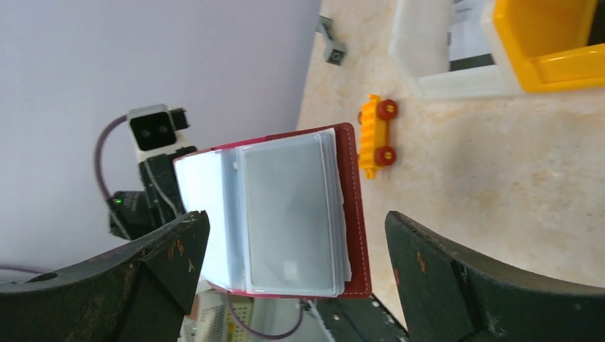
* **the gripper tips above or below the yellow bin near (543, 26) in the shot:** below
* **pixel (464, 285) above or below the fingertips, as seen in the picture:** below
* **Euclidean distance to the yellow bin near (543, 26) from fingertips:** 0.220 metres
